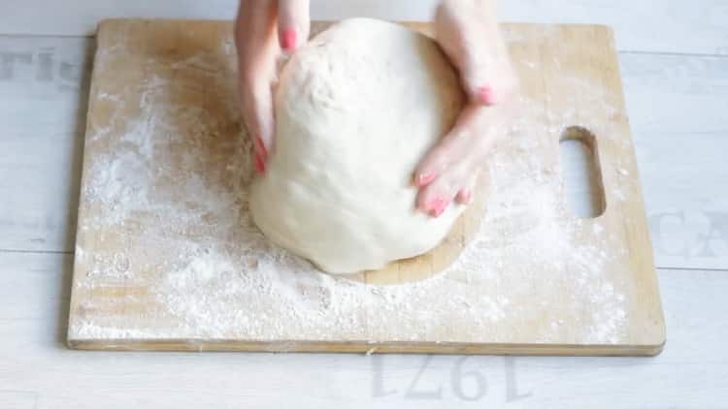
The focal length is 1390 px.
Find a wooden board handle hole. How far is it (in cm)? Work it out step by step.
Position in the image: (581, 173)
Edges: (574, 126), (589, 218)
Size in the image = sqrt((589 - 574)**2 + (218 - 126)**2) = 93 px
True size ~ 7.4 cm
Depth = focal length * true size / size in the image = 1390 * 7.4 / 93 = 110.6 cm
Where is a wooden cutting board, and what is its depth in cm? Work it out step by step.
Position in the image: (272, 296)
Edges: (82, 204), (645, 237)
Size in the image = sqrt((645 - 82)**2 + (237 - 204)**2) = 564 px
True size ~ 42.7 cm
Depth = focal length * true size / size in the image = 1390 * 42.7 / 564 = 105.2 cm
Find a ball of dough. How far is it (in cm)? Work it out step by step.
Position in the image: (357, 146)
Edges: (324, 270), (388, 24)
Size in the image = sqrt((388 - 324)**2 + (270 - 24)**2) = 254 px
True size ~ 18.0 cm
Depth = focal length * true size / size in the image = 1390 * 18.0 / 254 = 98.5 cm
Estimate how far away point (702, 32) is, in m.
1.197
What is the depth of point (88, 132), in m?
1.086
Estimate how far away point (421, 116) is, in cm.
98.3
